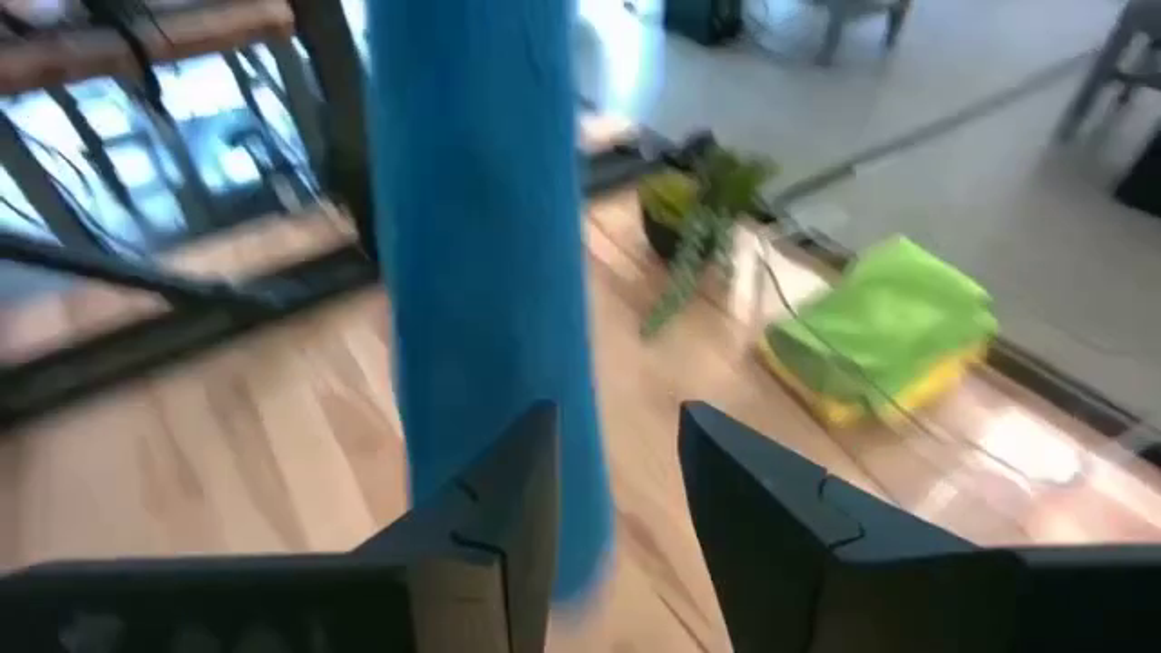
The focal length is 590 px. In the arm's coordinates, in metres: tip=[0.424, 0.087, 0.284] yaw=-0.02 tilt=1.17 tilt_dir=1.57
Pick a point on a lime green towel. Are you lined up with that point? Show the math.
Lime green towel: at (900, 316)
Going straight down, the gripper lands: below the picture
Error right in the picture ≈ 0.224 m
Error up in the picture ≈ 0.261 m
Picture right, in the arm's axes = (cos(yaw), sin(yaw)) = (cos(-0.02), sin(-0.02)) = (1.000, -0.020)
Picture up, in the arm's axes = (-sin(yaw), cos(yaw)) = (0.020, 1.000)
Move = error right × picture right + error up × picture up = 0.224 × (1.000, -0.020) + 0.261 × (0.020, 1.000) = (0.229, 0.257) m
Target = tip + move = (0.424, 0.087) + (0.229, 0.257) = (0.653, 0.344) m
Length of the move = √(0.229² + 0.257²) = 0.344 m
Lined up (within 0.02 m)? 0.344 ≥ 0.02, so no
